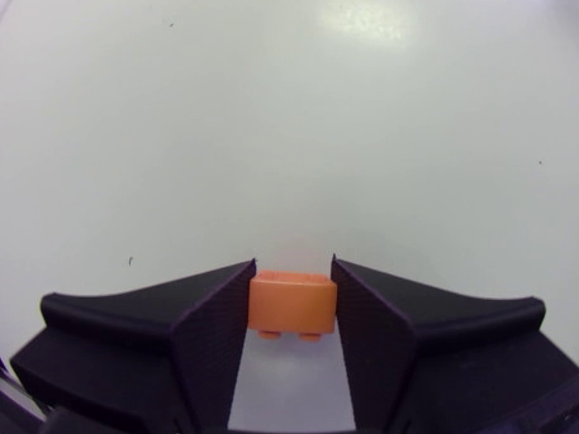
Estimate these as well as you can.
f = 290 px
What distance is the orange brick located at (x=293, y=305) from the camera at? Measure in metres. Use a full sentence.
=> From the viewpoint of this photo, the orange brick located at (x=293, y=305) is 0.099 m away.
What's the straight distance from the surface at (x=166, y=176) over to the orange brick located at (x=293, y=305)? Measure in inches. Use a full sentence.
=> The Euclidean distance from the surface at (x=166, y=176) to the orange brick located at (x=293, y=305) measures 3.8 in.
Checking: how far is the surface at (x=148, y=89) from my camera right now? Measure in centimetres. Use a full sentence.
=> From the viewpoint of this photo, the surface at (x=148, y=89) is 14.6 cm away.
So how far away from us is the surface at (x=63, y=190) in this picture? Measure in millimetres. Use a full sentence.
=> The distance between the lens and the surface at (x=63, y=190) is 160 mm.
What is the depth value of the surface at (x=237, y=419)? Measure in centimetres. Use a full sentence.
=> Looking through the camera, the surface at (x=237, y=419) is about 14.7 cm away.
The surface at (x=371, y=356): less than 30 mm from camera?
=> No
